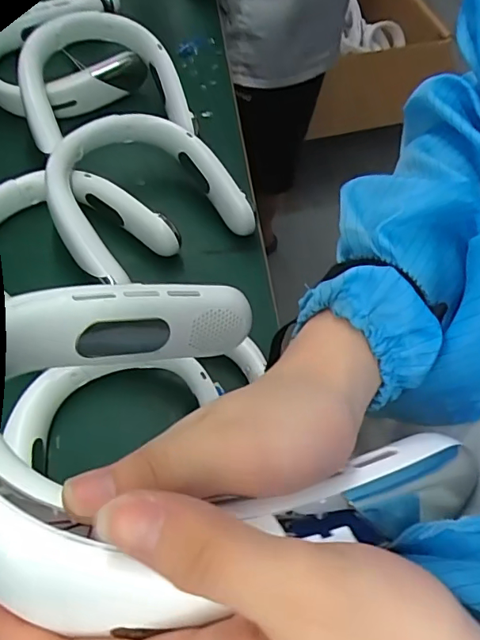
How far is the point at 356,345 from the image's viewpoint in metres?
0.195

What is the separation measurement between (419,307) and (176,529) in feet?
0.413

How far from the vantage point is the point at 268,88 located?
36.28 inches

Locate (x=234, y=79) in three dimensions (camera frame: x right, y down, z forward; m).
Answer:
(-0.011, -0.433, 0.910)

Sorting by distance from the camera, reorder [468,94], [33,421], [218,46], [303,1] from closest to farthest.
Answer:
1. [468,94]
2. [33,421]
3. [218,46]
4. [303,1]

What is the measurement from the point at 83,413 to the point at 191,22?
0.649 m

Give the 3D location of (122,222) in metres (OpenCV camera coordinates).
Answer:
(-0.137, -0.114, 0.588)

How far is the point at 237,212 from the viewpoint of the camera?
0.601 meters

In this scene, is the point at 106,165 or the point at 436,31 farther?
the point at 436,31

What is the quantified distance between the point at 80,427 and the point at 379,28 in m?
1.936

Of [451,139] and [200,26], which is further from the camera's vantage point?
[200,26]

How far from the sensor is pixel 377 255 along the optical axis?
227 millimetres

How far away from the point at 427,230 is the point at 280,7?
775 mm

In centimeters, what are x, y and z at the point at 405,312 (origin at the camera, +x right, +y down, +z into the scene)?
(6.5, -0.3, 19.8)

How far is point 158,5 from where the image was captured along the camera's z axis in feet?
2.503

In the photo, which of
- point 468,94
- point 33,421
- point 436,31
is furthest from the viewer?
point 436,31

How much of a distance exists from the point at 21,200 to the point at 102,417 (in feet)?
0.896

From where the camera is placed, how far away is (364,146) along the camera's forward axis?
172.0cm

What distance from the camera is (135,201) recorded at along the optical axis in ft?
1.860

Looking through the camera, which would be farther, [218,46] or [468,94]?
[218,46]

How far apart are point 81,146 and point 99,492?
505 millimetres

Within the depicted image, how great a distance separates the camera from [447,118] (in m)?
0.266

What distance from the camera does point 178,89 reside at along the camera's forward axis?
2.148 feet
